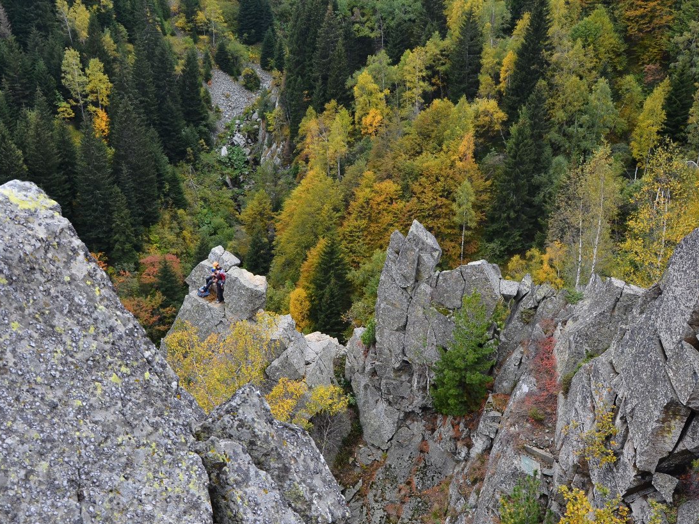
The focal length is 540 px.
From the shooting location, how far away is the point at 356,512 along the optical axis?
36239 millimetres

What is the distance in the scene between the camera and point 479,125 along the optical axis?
66.8 metres

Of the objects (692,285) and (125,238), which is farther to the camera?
(125,238)

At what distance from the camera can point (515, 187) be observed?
56970 mm

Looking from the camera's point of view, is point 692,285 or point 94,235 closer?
point 692,285

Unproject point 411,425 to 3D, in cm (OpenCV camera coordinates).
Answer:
(449, 1198, 3928)

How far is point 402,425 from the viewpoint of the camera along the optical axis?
39737mm

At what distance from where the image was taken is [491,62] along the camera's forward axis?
72620 mm

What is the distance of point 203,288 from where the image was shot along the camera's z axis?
46.8 meters

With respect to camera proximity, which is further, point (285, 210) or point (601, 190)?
point (285, 210)

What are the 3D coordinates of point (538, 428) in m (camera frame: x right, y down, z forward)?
(9.29, 8.25, 26.68)

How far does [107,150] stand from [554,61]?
62.2m

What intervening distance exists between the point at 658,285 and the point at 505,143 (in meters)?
48.8

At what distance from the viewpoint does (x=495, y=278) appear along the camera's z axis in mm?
36560

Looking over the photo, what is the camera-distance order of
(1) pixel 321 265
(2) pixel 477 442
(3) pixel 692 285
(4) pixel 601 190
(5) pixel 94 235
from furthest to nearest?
(5) pixel 94 235, (1) pixel 321 265, (4) pixel 601 190, (2) pixel 477 442, (3) pixel 692 285

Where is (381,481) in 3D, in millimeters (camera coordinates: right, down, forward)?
(2200, 15383, 37574)

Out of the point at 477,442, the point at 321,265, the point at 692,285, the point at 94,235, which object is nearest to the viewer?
the point at 692,285

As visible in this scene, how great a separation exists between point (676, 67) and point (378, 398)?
169 ft

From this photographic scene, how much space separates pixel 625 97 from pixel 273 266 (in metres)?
45.2

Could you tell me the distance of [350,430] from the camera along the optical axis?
140 ft

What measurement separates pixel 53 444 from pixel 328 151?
70.3 m

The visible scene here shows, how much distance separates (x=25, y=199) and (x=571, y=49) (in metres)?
69.6

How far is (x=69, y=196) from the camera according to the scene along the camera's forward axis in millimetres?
74556
